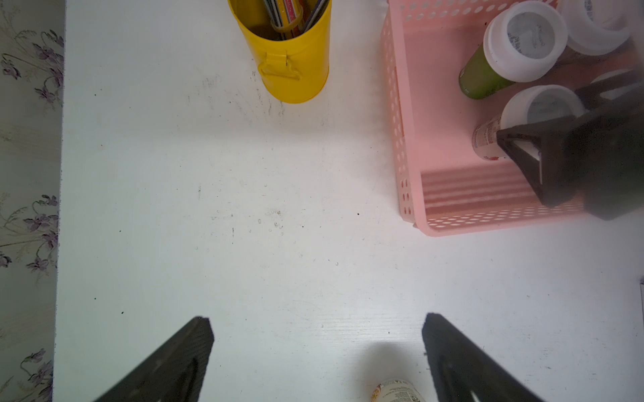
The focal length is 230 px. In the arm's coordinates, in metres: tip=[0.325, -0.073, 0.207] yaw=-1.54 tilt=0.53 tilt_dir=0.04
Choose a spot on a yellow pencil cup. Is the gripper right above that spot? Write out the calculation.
Yellow pencil cup: at (291, 62)
Spot straight below the gripper: (319, 249)
Gap right in the image: about -0.025 m
Gap up in the image: about 0.175 m
Image right, in the arm's axes = (cos(yaw), sin(yaw)) = (cos(-1.54), sin(-1.54)) = (0.031, -1.000)
Image up, in the arm's axes = (-sin(yaw), cos(yaw)) = (1.000, 0.031)
Move = gap right * image right + gap up * image up = -0.025 * (0.031, -1.000) + 0.175 * (1.000, 0.031) = (0.174, 0.030) m
New position = tip + move = (0.325, -0.073) + (0.174, 0.030) = (0.499, -0.043) m
Length of the move = sqrt(0.174^2 + 0.030^2) = 0.177 m
Lined up (within 0.02 m)? 0.177 >= 0.02, so no
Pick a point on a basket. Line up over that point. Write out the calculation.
Basket: at (461, 193)
Spot straight below the gripper: (319, 249)
Gap right in the image: about 0.184 m
Gap up in the image: about 0.067 m
Image right, in the arm's axes = (cos(yaw), sin(yaw)) = (cos(-1.54), sin(-1.54)) = (0.031, -1.000)
Image up, in the arm's axes = (-sin(yaw), cos(yaw)) = (1.000, 0.031)
Move = gap right * image right + gap up * image up = 0.184 * (0.031, -1.000) + 0.067 * (1.000, 0.031) = (0.073, -0.182) m
New position = tip + move = (0.325, -0.073) + (0.073, -0.182) = (0.398, -0.255) m
Length of the move = sqrt(0.073^2 + (-0.182)^2) = 0.196 m
Lined up before the move (within 0.02 m)? 0.196 >= 0.02, so no
